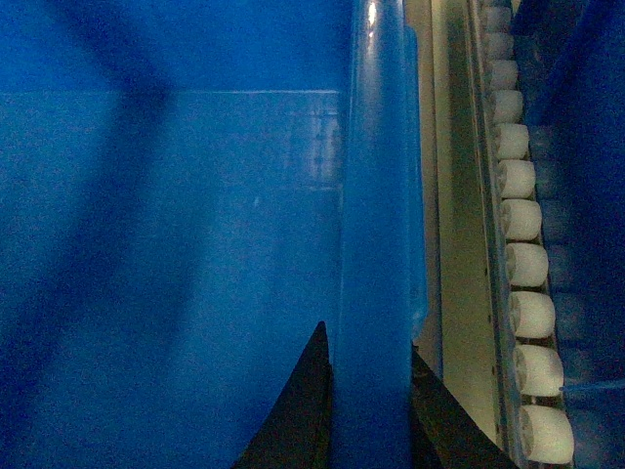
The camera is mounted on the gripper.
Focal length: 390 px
Question: What's the depth of the point at 20,379 in this frame?
Answer: 246 millimetres.

Question: What distance separates the point at 368,54 from the camera?
Answer: 119 millimetres.

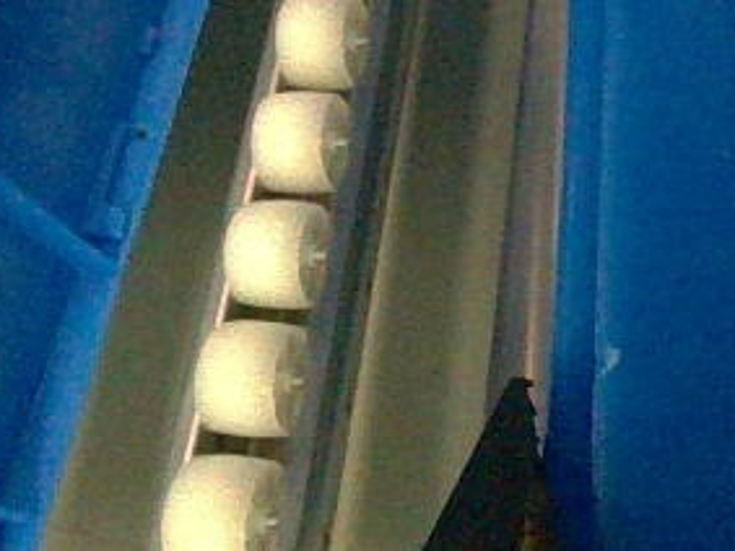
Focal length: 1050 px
Question: What's the depth of the point at 614,539 in this frame?
Answer: 76 millimetres.

Question: What distance separates the point at 214,463 from the camera?
Answer: 272 millimetres.

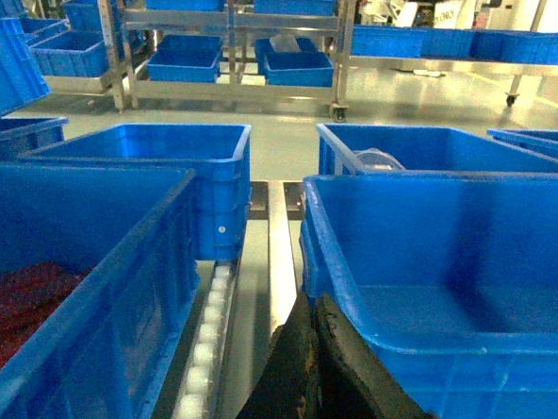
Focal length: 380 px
Question: What's the depth of the point at 109,17 in this frame?
Answer: 2130 millimetres.

Question: What distance separates the point at 53,375 from the camera?
Answer: 180 millimetres.

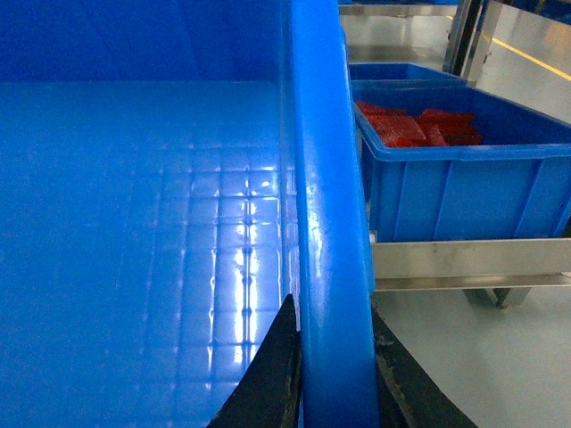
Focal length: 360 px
Question: What's the depth of the point at 349,239 in this frame?
Answer: 86 millimetres.

Question: What distance separates the point at 296,323 from the camera?
Answer: 82 millimetres.

